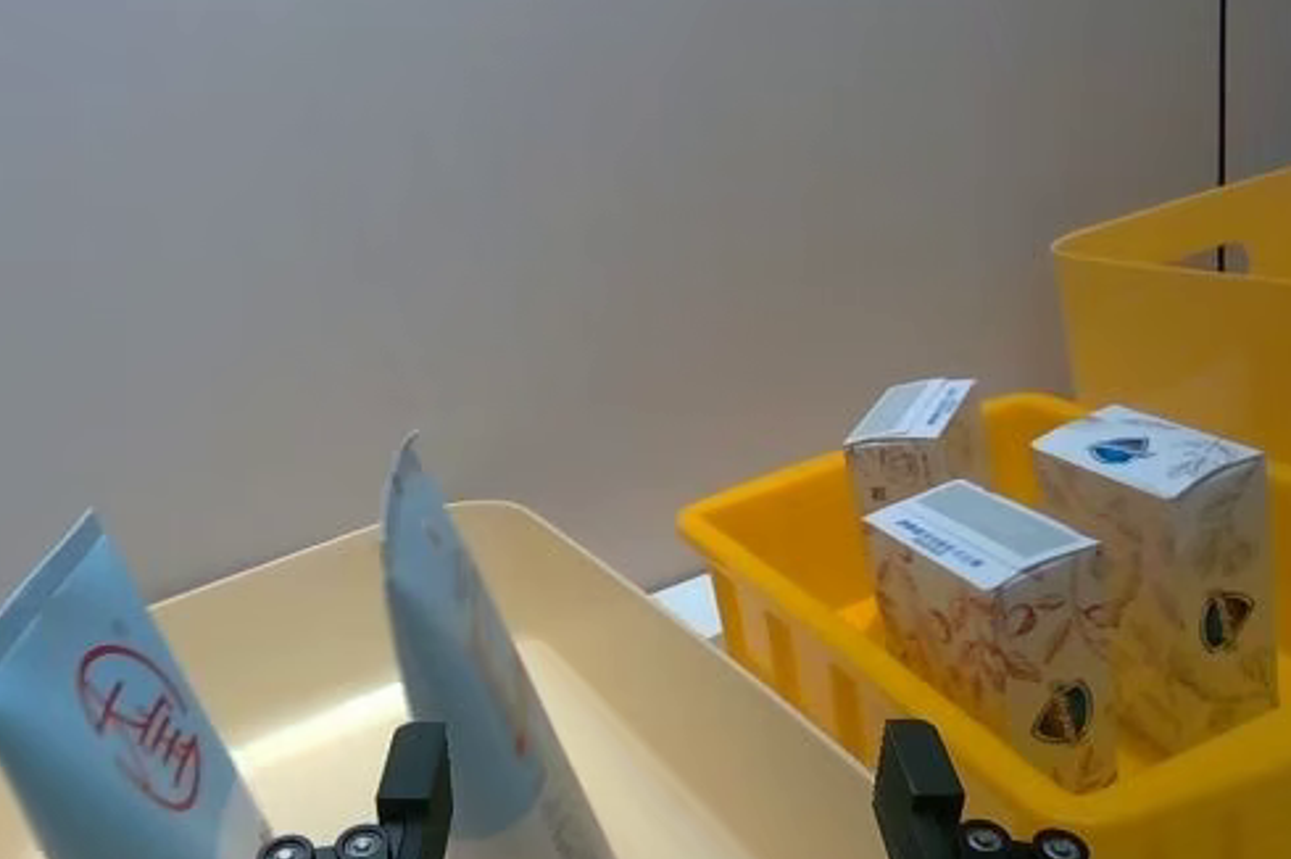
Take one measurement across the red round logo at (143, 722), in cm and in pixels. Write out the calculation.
Physical span ≈ 3.8 cm
Edge pixels: (94, 650), (197, 800)
Span in pixels = √((197 - 94)² + (800 - 650)²) = 182 px
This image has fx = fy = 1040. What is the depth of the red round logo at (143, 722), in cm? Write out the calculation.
Distance from the camera = focal length × physical span / span in pixels = 1040 × 3.8 / 182 = 21.7 cm
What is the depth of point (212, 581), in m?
0.457
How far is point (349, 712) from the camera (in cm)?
47.0
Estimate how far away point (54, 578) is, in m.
0.203
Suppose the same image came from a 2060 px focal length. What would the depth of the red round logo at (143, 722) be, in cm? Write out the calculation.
Distance from the camera = focal length × physical span / span in pixels = 2060 × 3.8 / 182 = 43.0 cm
